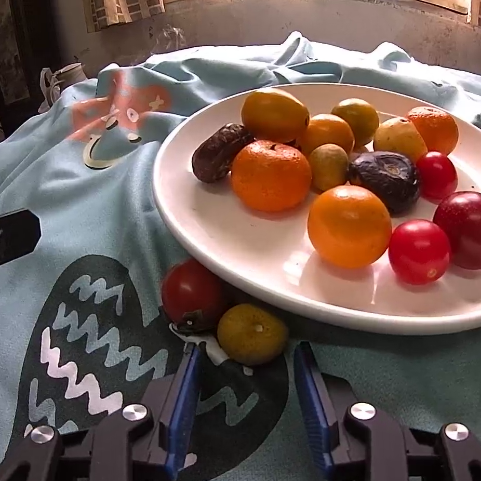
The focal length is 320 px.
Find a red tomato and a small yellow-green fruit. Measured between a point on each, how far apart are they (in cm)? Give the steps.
Red tomato: at (193, 294), depth: about 12.8 cm
Small yellow-green fruit: at (253, 333), depth: about 11.7 cm
Difference in the image plane: about 2.8 cm
Depth difference = 12.8 - 11.7 = 1.1 cm
Distance = sqrt(difference in the image plane^2 + depth difference^2) = sqrt(2.8^2 + 1.1^2) = 3.0 cm
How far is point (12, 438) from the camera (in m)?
0.108
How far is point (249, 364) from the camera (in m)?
0.120
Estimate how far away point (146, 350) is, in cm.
13.9
